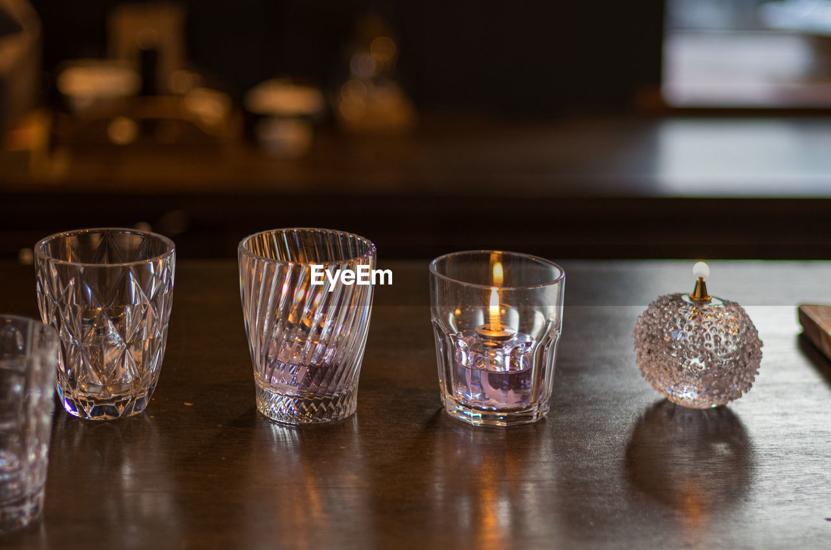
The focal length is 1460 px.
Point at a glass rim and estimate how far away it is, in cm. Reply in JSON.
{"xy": [104, 229], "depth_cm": 86.8}
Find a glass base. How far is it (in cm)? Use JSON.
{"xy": [495, 415], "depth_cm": 83.7}
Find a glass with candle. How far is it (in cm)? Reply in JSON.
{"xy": [496, 335], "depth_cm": 85.5}
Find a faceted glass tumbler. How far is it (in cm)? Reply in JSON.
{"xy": [305, 321], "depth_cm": 82.2}
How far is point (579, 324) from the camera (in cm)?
99.8
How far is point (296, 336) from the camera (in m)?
0.826
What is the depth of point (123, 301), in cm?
81.4
